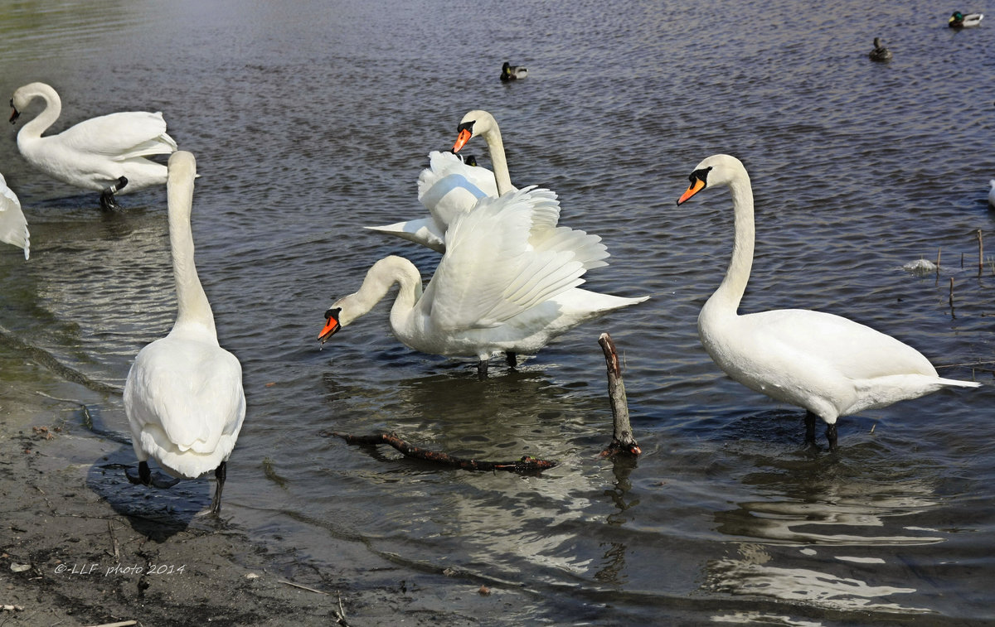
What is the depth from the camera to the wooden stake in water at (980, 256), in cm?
748.8
